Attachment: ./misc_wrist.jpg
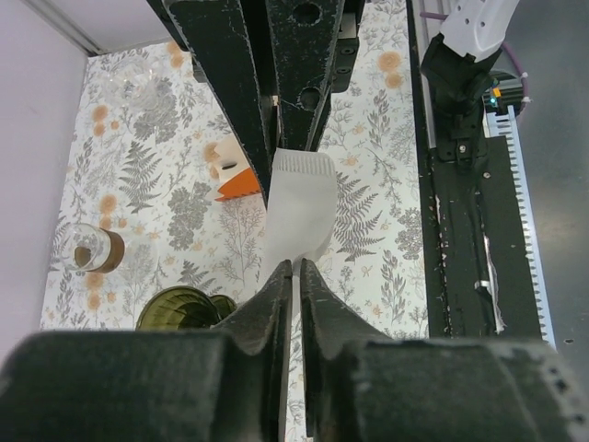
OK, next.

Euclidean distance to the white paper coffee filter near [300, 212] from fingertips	2.4 cm
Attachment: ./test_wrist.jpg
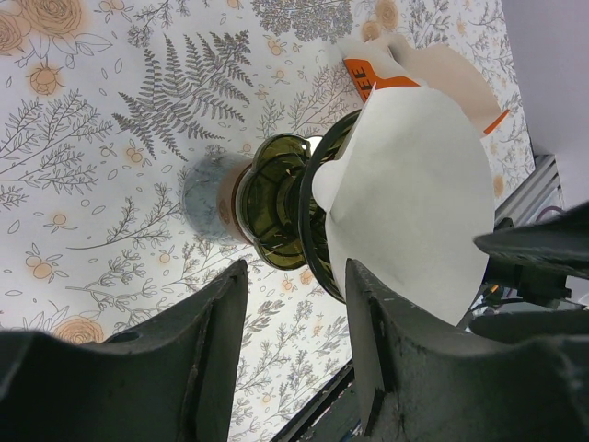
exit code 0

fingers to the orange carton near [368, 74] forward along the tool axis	30.1 cm
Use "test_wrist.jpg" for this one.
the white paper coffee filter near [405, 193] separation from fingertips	5.9 cm
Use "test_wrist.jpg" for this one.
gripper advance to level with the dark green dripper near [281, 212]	7.5 cm
